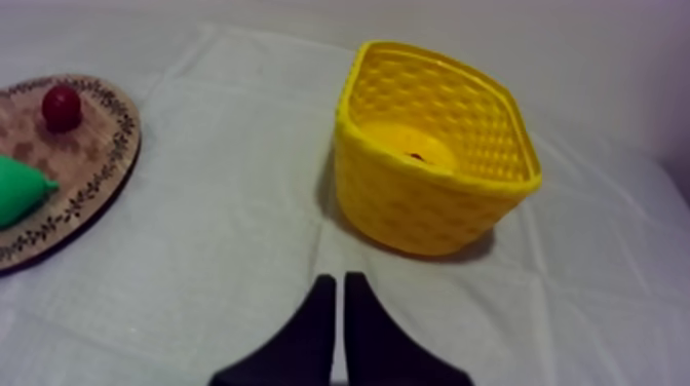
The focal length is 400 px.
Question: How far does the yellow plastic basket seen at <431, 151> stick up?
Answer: 10.9cm

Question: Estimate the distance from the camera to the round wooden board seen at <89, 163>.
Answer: 32.4cm

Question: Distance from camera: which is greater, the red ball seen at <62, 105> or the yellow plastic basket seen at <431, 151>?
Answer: the yellow plastic basket

